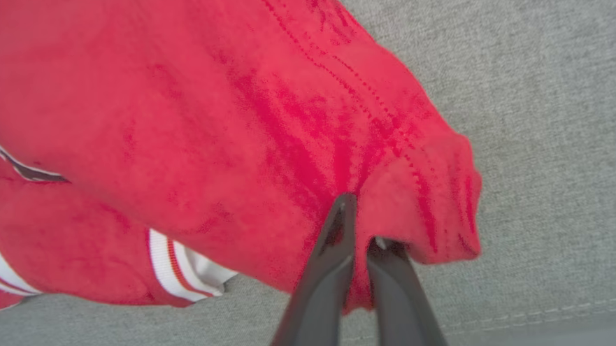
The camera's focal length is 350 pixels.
**The grey woven-fabric table @ <598, 61> is how far from the spot at <370, 19>, in centimetres?**
8.9 cm

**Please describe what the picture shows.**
The picture shows a dark two-jawed gripper at the edge of a red garment with white-striped trim, which lies on a grey woven-fabric surface.

**What distance separates the spot at <537, 244> from the camera, in centimetres?**
12.9 cm

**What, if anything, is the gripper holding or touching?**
The gripper is pinching a fold of red fabric between its dark jaws.

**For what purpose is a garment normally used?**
A garment is normally worn to cover and clothe the body.

